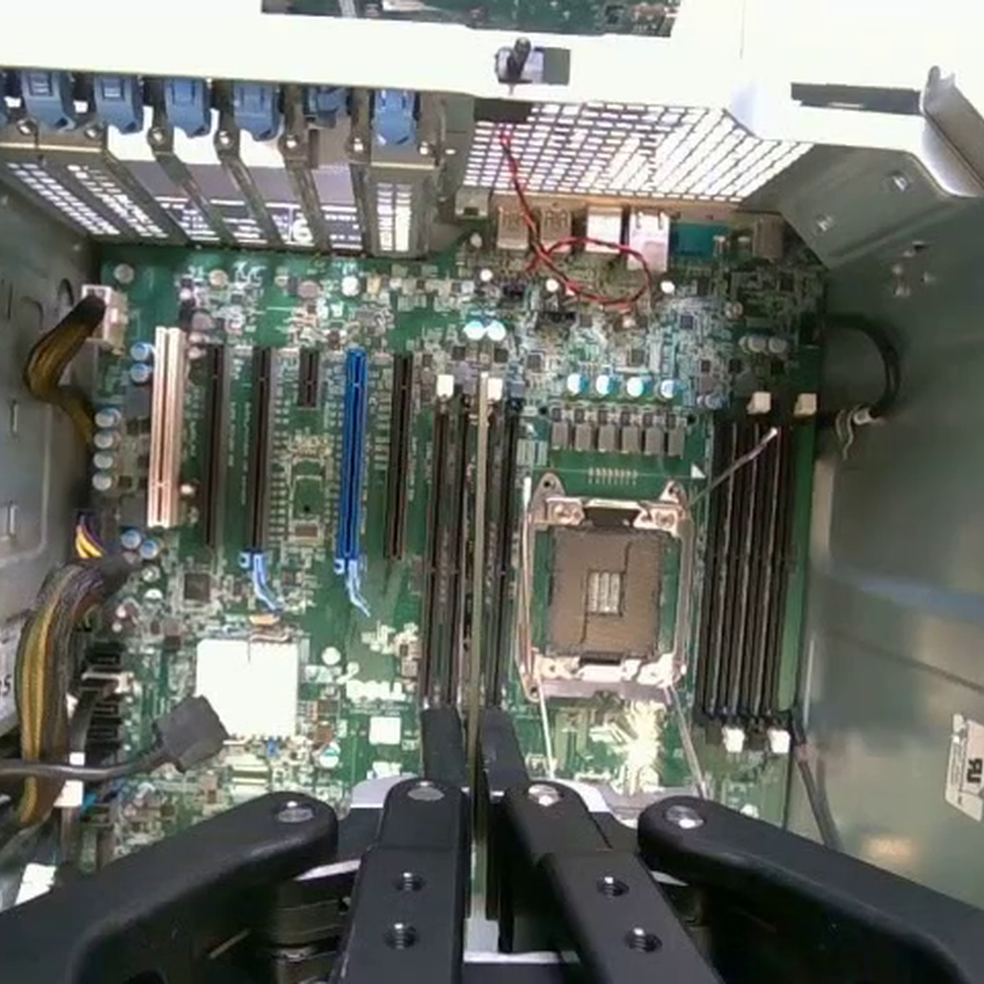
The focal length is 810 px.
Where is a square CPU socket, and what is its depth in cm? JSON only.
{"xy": [607, 585], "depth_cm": 35.8}
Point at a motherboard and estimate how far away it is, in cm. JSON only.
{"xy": [402, 486], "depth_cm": 35.2}
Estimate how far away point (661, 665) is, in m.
0.36
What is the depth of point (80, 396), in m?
0.34
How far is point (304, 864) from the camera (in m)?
0.10
